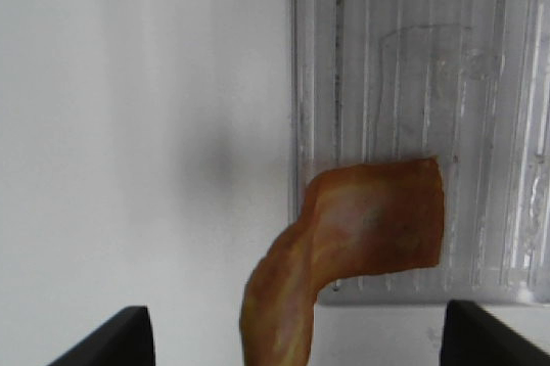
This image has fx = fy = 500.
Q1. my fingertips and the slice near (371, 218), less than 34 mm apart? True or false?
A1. false

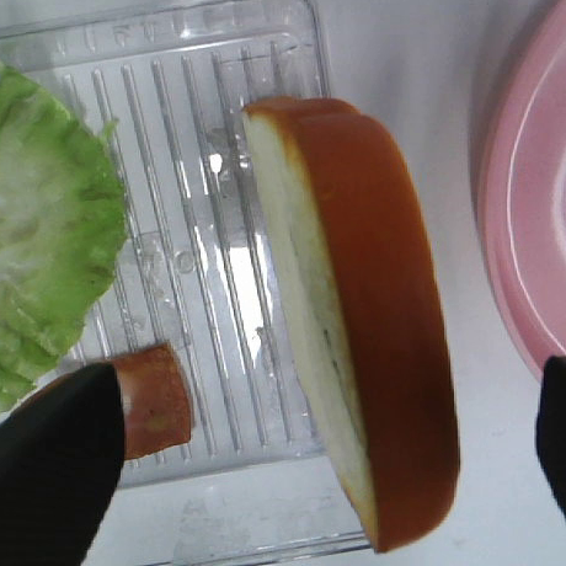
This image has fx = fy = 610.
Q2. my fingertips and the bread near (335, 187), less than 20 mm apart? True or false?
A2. false

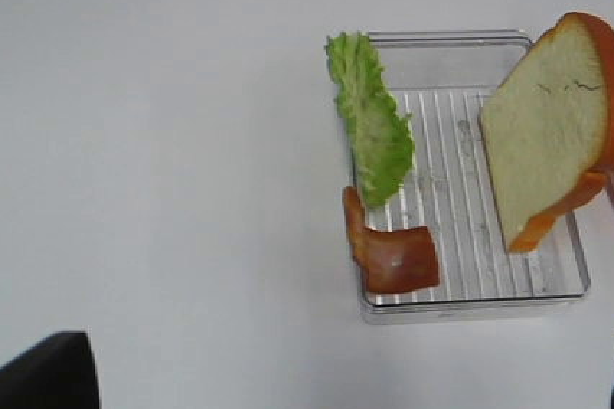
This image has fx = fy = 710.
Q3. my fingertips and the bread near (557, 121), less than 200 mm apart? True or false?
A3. false

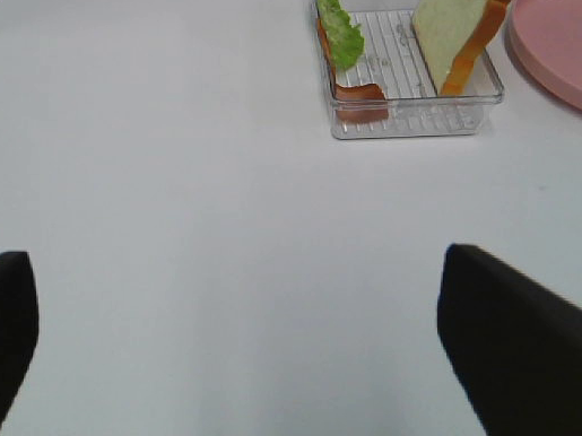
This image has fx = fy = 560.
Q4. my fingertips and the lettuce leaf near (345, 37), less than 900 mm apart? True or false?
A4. true

